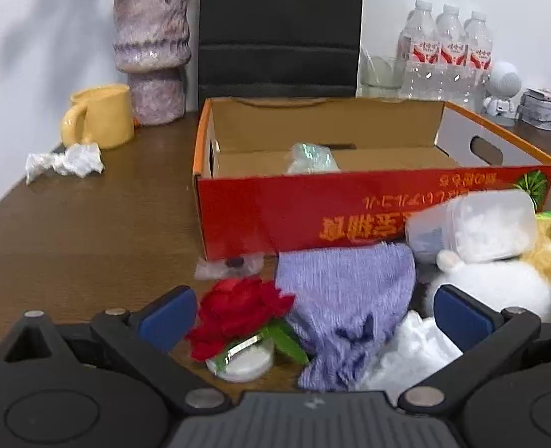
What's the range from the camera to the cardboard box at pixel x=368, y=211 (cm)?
Depth: 27.8 cm.

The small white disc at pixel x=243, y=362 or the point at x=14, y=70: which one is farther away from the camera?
The point at x=14, y=70 is farther.

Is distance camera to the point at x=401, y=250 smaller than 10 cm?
nope

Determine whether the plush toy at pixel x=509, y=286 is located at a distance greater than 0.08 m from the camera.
yep

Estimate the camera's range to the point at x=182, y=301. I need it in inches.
5.1 in.

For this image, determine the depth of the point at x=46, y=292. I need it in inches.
Looks like 9.8 in.

